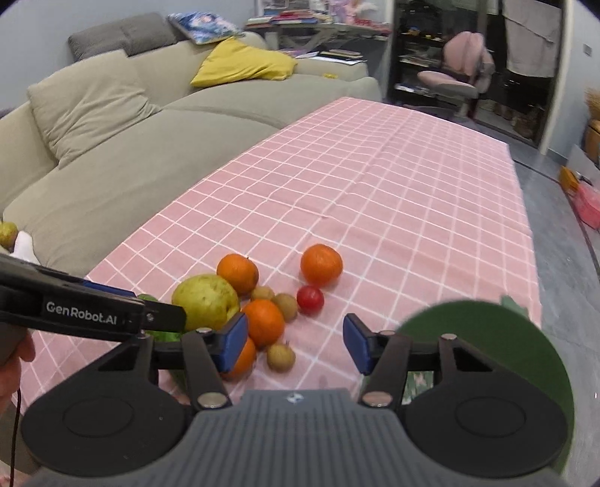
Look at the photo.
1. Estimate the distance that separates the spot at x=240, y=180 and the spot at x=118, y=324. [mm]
381 mm
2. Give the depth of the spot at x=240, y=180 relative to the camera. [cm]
46.6 cm
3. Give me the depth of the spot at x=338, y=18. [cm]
178.1 cm
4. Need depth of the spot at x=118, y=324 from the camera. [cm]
12.0 cm
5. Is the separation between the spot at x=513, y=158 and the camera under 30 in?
nope
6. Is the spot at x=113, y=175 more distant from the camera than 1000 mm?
nope
